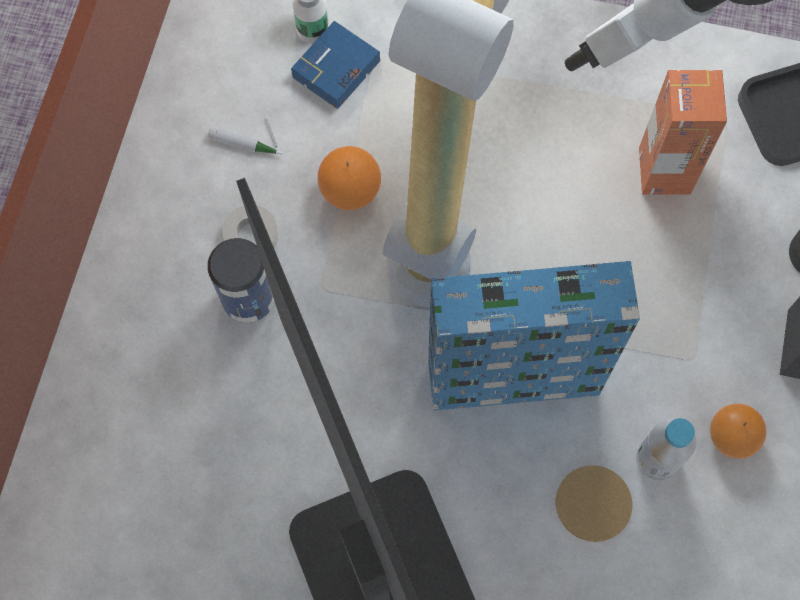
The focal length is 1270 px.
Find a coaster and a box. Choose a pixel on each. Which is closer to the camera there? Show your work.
Coaster: pixel (594, 503), depth ≈ 148.2 cm
Box: pixel (528, 333), depth ≈ 126.4 cm
Compare the depths: 126.4 < 148.2
Answer: box
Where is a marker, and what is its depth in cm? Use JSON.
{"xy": [240, 141], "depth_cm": 162.9}
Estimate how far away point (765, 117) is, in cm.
164.5
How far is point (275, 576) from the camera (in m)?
1.463
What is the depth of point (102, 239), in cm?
160.3
